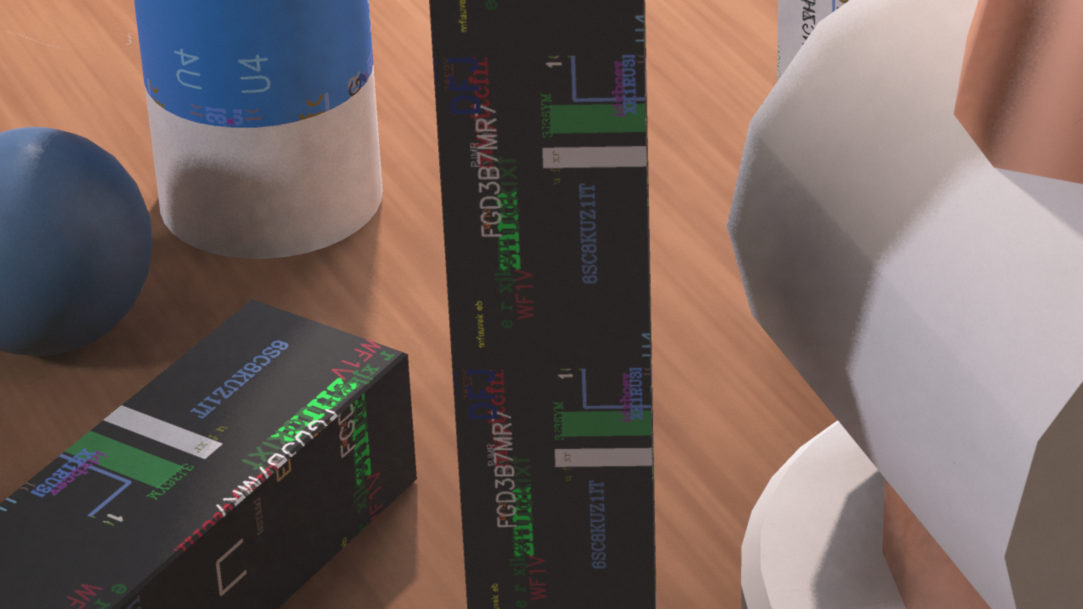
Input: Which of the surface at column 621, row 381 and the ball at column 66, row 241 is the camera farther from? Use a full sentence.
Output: Between the ball at column 66, row 241 and the surface at column 621, row 381, the one that lies farther from the camera is the ball at column 66, row 241.
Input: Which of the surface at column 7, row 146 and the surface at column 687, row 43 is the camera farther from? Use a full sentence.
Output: Between the surface at column 687, row 43 and the surface at column 7, row 146, the one that lies farther from the camera is the surface at column 687, row 43.
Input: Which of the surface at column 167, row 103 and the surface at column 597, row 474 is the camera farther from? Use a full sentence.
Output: Between the surface at column 597, row 474 and the surface at column 167, row 103, the one that lies farther from the camera is the surface at column 167, row 103.
